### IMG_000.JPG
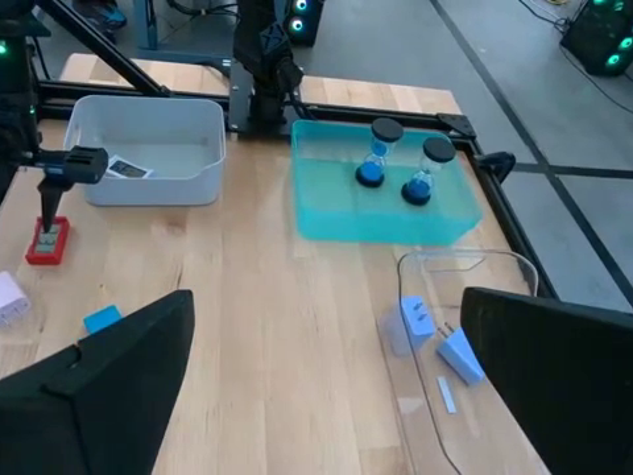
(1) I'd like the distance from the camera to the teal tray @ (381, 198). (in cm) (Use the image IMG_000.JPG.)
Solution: 67 centimetres
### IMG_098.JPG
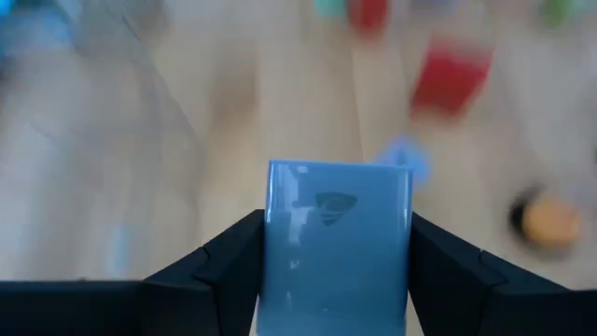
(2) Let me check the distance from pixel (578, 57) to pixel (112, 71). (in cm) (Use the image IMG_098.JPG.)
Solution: 48 centimetres
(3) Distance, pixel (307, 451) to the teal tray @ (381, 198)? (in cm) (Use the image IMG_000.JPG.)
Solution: 38 centimetres
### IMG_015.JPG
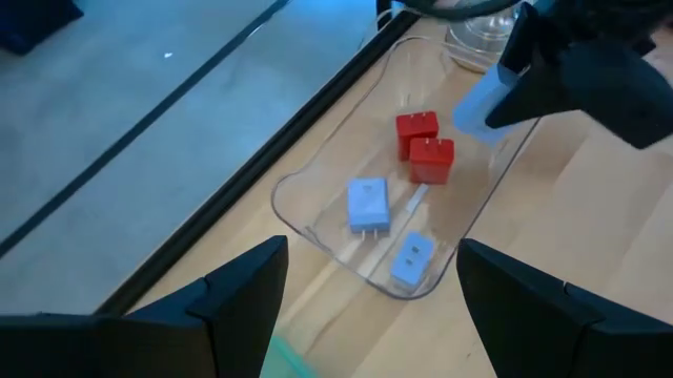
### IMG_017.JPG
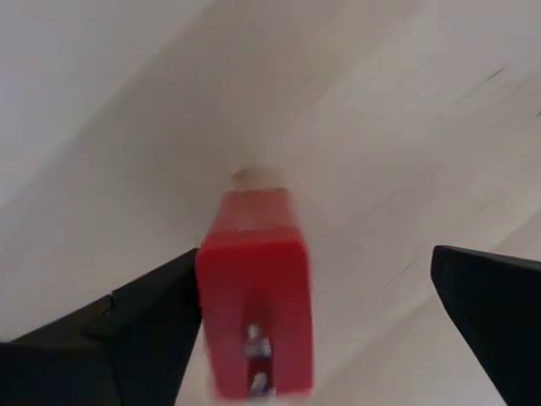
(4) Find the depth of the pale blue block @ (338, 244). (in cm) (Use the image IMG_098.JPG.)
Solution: 9 centimetres
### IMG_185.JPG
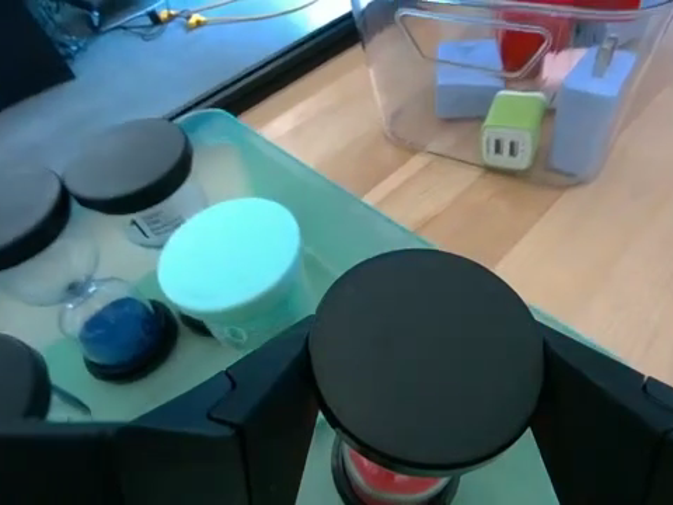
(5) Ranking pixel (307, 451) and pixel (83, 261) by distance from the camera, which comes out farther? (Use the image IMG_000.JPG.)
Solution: pixel (83, 261)
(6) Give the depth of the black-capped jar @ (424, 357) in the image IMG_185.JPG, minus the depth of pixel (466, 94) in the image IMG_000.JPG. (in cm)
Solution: -252 centimetres
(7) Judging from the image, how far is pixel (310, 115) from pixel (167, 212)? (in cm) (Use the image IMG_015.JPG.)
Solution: 122 centimetres
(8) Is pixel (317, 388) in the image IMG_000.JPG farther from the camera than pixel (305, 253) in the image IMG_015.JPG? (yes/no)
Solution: yes
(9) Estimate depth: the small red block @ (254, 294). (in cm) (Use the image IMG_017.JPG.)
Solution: 8 centimetres
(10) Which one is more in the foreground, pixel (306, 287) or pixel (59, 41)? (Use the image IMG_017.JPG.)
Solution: pixel (306, 287)
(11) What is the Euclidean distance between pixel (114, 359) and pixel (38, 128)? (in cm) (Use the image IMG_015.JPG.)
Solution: 236 centimetres
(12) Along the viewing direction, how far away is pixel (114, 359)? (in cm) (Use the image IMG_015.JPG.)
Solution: 4 centimetres
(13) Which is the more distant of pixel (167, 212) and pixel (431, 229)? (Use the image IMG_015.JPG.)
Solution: pixel (167, 212)
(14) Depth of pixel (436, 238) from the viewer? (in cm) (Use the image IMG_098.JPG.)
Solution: 8 centimetres
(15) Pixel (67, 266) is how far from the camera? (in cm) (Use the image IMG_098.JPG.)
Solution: 25 centimetres
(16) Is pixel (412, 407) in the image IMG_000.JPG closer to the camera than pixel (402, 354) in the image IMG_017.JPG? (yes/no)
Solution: no
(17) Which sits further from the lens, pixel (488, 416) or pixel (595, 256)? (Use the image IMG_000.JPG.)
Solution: pixel (595, 256)
